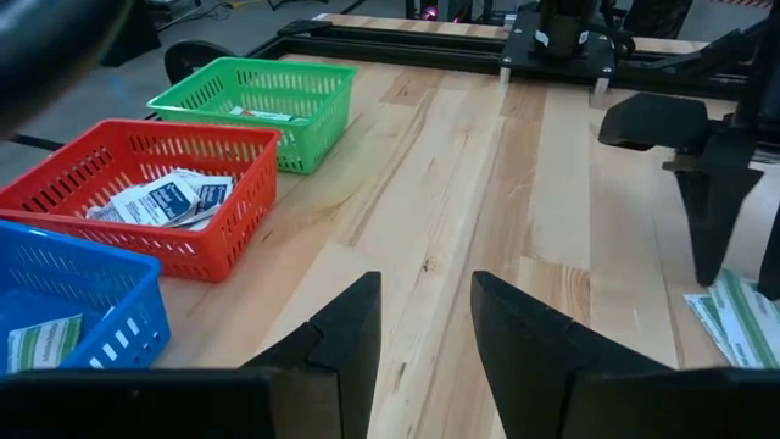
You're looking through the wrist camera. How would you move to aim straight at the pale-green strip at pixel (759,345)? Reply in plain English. I'd say 18.9 centimeters to the right and 8.0 centimeters down.
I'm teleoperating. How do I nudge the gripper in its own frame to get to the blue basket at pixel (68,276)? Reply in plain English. Measured from the fingertips in the gripper's own frame, the blue basket at pixel (68,276) lies 20.1 centimeters to the left, 5.2 centimeters down and 10.8 centimeters forward.
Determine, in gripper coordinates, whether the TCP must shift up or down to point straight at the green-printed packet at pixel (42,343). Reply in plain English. To aim directly at the green-printed packet at pixel (42,343), the end effector must shift, in its own frame, down.
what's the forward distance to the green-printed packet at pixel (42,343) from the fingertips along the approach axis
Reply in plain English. 8.6 centimeters along the approach axis.
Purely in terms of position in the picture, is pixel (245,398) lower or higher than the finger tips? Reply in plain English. In the picture, pixel (245,398) appears lower than the finger tips.
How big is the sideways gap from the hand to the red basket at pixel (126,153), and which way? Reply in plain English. Roughly 23.0 centimeters to the left.
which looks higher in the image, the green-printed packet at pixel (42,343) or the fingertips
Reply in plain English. In the image, the fingertips appear higher than the green-printed packet at pixel (42,343).
